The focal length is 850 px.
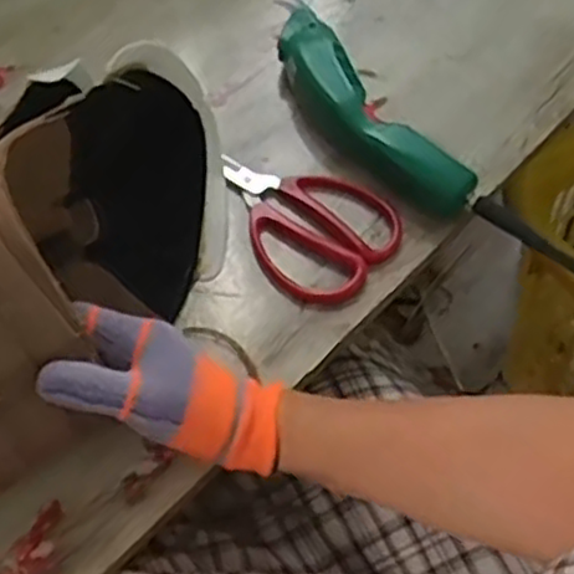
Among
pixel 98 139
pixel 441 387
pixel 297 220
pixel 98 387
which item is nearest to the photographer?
pixel 98 387

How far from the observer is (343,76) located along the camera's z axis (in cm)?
63.0

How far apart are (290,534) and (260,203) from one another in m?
0.23

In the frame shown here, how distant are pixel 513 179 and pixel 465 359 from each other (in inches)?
15.02

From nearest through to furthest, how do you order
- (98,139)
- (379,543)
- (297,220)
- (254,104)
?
(98,139) → (379,543) → (297,220) → (254,104)

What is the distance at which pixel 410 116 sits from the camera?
2.191 feet

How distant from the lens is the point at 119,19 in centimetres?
73.3

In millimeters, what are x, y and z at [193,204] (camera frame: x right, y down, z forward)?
(-65, -58, 585)

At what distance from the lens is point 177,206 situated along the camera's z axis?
0.56 meters

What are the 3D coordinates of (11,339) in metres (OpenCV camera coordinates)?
(-0.138, 0.026, 0.424)

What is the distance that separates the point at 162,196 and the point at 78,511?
200 mm

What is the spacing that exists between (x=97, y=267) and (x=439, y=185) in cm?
24.1

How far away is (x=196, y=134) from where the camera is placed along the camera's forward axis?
585 millimetres

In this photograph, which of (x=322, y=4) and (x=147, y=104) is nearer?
(x=147, y=104)

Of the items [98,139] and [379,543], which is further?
[379,543]

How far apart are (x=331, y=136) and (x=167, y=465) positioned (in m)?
0.27

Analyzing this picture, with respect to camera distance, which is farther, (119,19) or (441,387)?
(441,387)

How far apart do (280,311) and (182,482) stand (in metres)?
0.13

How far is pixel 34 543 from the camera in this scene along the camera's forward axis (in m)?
0.49

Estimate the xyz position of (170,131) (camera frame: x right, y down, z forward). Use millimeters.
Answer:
(-77, -104, 555)

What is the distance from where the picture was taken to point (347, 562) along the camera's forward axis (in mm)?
558

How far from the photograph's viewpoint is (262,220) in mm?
609

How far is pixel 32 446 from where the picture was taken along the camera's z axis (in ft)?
1.54
